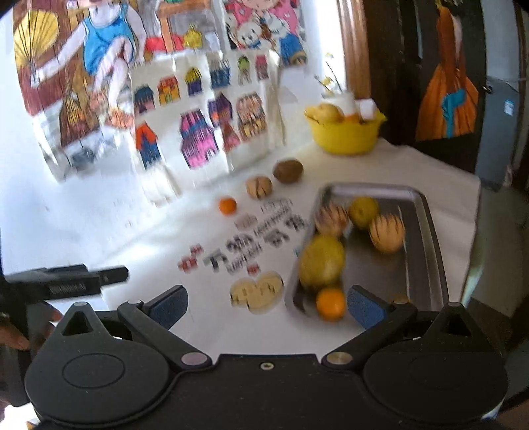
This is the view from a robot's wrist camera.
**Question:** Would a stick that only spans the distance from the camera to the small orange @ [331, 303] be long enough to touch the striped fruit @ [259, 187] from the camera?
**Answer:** no

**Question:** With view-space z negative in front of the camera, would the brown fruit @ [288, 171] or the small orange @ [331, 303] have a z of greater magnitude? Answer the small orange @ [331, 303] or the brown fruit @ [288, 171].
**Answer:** the brown fruit

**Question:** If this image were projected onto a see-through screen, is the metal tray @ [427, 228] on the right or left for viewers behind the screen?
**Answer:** left

